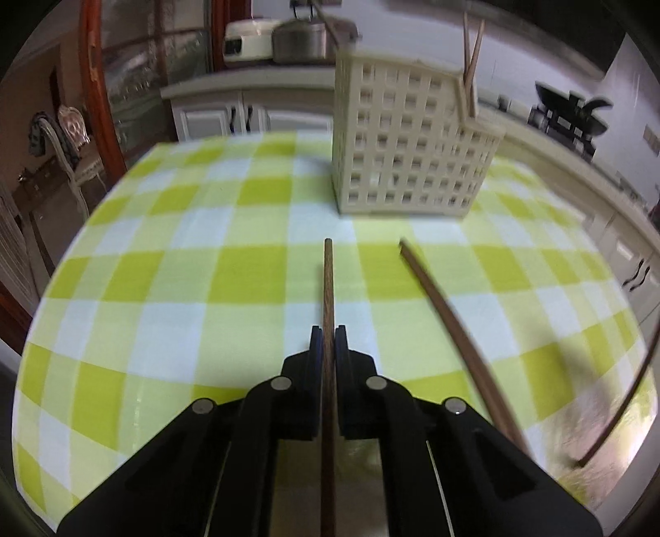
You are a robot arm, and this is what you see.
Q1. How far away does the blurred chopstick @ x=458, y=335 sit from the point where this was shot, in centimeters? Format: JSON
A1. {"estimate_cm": 15.4}

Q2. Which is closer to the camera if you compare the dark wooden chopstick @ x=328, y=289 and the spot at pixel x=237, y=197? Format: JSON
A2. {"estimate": "dark wooden chopstick @ x=328, y=289"}

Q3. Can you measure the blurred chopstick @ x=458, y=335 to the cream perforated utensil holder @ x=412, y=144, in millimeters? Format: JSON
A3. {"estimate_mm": 147}

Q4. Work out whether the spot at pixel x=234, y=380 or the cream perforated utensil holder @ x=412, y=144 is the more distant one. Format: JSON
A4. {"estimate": "cream perforated utensil holder @ x=412, y=144"}

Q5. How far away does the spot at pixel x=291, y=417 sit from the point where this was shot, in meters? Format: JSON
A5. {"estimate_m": 0.068}

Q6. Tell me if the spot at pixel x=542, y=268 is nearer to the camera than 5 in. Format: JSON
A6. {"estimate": false}

